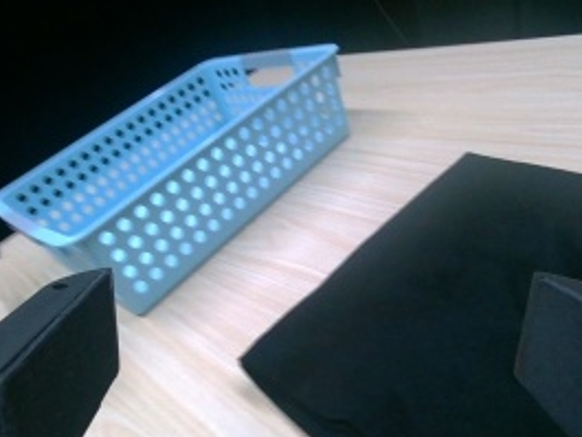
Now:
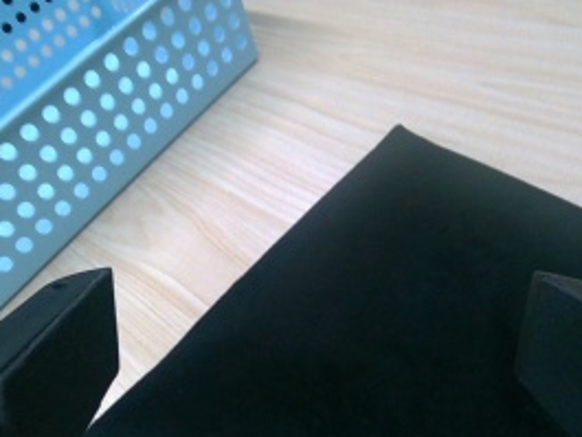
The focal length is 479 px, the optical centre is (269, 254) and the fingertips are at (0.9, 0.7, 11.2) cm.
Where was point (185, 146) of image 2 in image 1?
[298, 189]
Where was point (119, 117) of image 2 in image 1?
[242, 173]
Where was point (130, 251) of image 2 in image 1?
[265, 253]
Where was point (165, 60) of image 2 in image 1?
[275, 137]
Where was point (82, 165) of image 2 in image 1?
[216, 205]
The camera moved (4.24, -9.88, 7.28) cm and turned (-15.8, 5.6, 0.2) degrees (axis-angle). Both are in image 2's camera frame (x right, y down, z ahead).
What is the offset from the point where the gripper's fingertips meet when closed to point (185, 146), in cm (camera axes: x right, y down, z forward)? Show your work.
Match in image 1: (298, 189)
Lens distortion: small
With the camera's turn undone = (298, 189) rotated by (15.8, -5.6, -0.2) degrees = (251, 45)
Shift in y = 45 - 146 = -101 px
Pixels from centre = 45 - 254 = -209 px
Depth = (focal length * move down - pixels from centre * move ahead) / shift = (479 * (-9.88) - (-209) * 7.28) / (-101) = (-4732.52 - (-1521.52)) / (-101) = -3211 / (-101) = 31.8 cm
Right of the camera = (x - centre x) * depth / focal length = (185 - 269) * 31.8 / 479 = -5.6 cm
Down from the camera = (y - centre y) * depth / focal length = (146 - 254) * 31.8 / 479 = -7.2 cm
Offset = (right, down, depth) - fingertips = (-5.6, -7.2, 31.8) - (0.9, 0.7, 11.2) = (-6.5, -7.9, 20.6) cm
Would closing now pinch that exact spot? no
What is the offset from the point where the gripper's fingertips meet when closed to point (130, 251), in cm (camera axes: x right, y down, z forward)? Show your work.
Match in image 1: (265, 253)
Lens distortion: small
With the camera's turn undone = (265, 253) rotated by (15.8, -5.6, -0.2) degrees = (216, 117)
Shift in y = 117 - 251 = -134 px
Pixels from centre = 117 - 254 = -137 px
Depth = (focal length * move down - pixels from centre * move ahead) / shift = (479 * (-9.88) - (-137) * 7.28) / (-134) = (-4732.52 - (-997.36)) / (-134) = -3735.16 / (-134) = 27.9 cm
Right of the camera = (x - centre x) * depth / focal length = (130 - 269) * 27.9 / 479 = -8.1 cm
Down from the camera = (y - centre y) * depth / focal length = (251 - 254) * 27.9 / 479 = -0.2 cm
Offset = (right, down, depth) - fingertips = (-8.1, -0.2, 27.9) - (0.9, 0.7, 11.2) = (-9.0, -0.9, 16.7) cm
Would closing now pinch that exact spot? no
